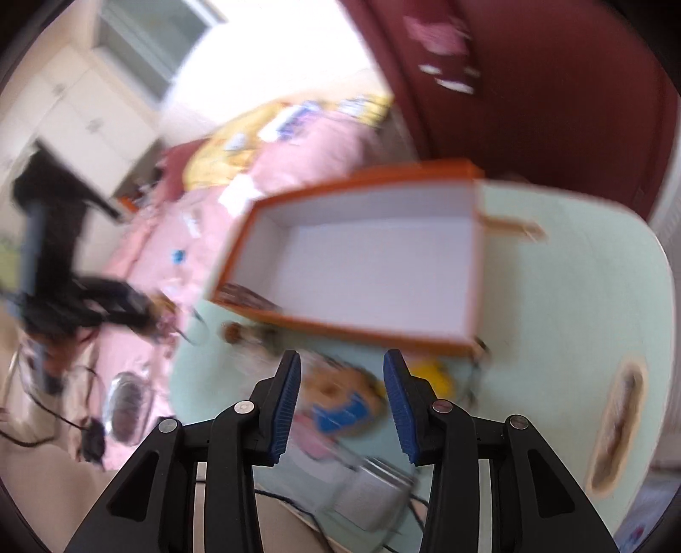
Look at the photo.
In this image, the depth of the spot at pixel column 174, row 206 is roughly 1120 mm.
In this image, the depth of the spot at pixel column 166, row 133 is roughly 1415 mm.
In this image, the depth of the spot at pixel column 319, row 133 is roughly 589 mm.
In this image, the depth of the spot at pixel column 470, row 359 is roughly 164 mm.
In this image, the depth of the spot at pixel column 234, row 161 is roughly 747 mm.
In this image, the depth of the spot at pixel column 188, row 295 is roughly 566 mm.
